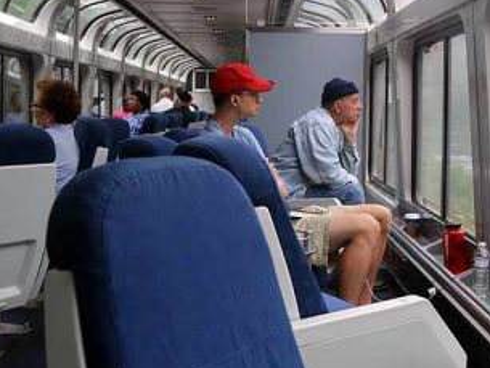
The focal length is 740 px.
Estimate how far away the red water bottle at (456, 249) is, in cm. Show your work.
Edges: (454, 224), (458, 274)
Actual size ≈ 34.7 cm
Apparent size = √((458 − 454)² + (274 − 224)²) = 50 px
Distance from the camera = focal length × actual size ÷ apparent size = 740 × 34.7 ÷ 50 = 513.6 cm
